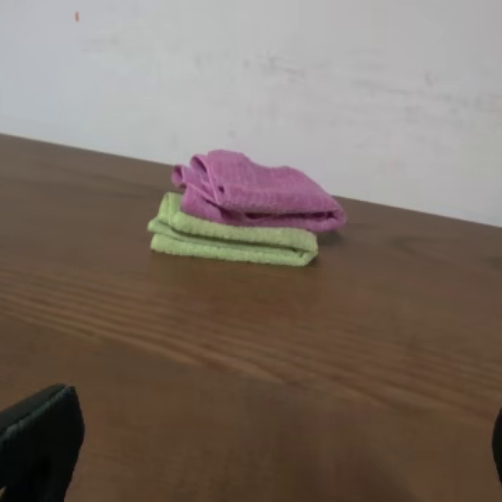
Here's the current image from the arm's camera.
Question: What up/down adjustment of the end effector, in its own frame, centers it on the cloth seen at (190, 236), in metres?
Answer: For the arm to point straight at the cloth seen at (190, 236), its up/down shift in the gripper's frame is 0.11 metres down.

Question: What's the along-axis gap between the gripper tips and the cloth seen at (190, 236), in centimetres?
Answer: Around 33 centimetres forward.

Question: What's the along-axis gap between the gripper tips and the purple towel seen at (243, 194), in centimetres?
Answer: Around 33 centimetres forward.

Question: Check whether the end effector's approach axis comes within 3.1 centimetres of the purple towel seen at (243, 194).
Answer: No

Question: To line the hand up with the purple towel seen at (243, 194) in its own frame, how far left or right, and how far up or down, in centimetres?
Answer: Move the gripper 4 centimetres to the left and 6 centimetres down.

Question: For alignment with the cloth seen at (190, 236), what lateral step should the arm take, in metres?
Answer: Around 0.09 metres to the left.

